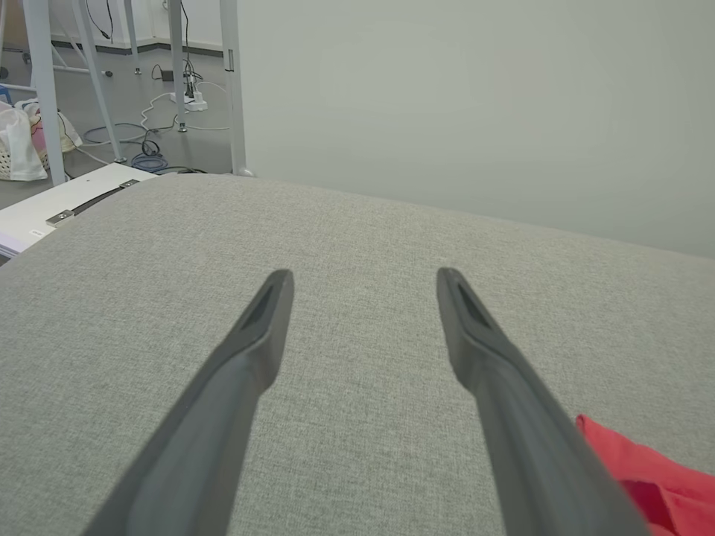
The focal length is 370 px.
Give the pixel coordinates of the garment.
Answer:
(678, 492)

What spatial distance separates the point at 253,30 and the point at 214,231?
410 millimetres

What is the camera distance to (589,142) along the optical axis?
1.859ft

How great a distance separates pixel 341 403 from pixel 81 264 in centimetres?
24.9

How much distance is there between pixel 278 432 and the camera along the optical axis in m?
0.200

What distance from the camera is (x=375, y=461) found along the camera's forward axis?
0.195 metres

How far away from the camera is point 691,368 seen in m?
0.263

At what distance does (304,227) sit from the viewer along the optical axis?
1.175 ft

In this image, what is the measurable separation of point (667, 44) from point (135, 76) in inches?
102.07

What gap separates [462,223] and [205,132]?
1466 millimetres

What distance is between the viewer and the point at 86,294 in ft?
0.870

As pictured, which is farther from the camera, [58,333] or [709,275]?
[709,275]

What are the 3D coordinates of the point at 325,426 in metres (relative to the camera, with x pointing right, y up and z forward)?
(-0.018, -0.089, 0.205)

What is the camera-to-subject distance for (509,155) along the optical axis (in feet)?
1.981

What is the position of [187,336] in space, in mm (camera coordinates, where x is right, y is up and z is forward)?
(-115, -46, 242)

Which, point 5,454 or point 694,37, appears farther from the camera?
point 694,37

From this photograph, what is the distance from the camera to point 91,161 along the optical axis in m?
1.198

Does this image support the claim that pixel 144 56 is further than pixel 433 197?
Yes
